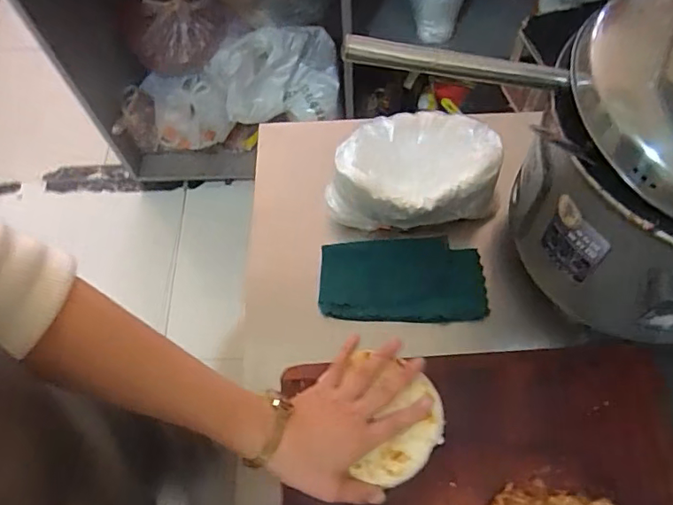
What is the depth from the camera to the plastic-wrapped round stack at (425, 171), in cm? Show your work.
Edge pixels: (333, 171), (502, 166)
Actual size parallel to the image plane ≈ 19.7 cm
Size in pixels = √((502 − 333)² + (171 − 166)²) = 169 px
Focal length ≈ 520 px
Distance = focal length × actual size / size in pixels = 520 × 19.7 / 169 = 60.6 cm
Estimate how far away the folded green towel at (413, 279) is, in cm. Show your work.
Edge pixels: (318, 279), (484, 279)
Actual size parallel to the image plane ≈ 19.4 cm
Size in pixels = 484 − 318 = 166 px
Distance = focal length × actual size / size in pixels = 520 × 19.4 / 166 = 60.8 cm
